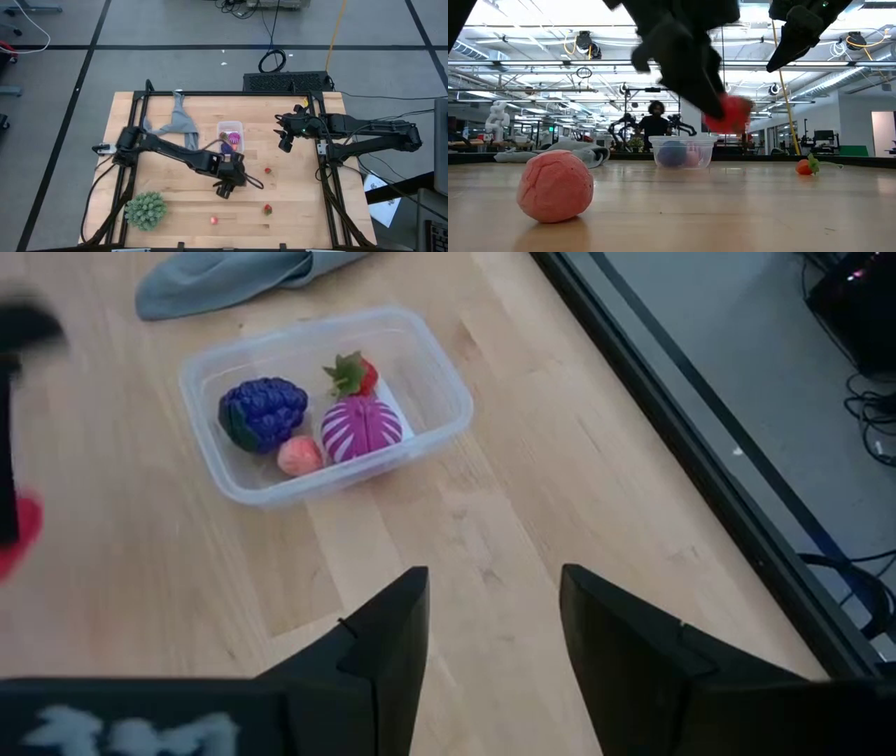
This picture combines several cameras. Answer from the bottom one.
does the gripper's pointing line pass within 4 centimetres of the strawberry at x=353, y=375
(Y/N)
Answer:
N.
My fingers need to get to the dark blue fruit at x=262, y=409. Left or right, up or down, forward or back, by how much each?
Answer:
Left 13.3 centimetres, then up 1.1 centimetres, then forward 20.3 centimetres.
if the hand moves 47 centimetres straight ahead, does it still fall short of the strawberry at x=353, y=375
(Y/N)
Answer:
N.
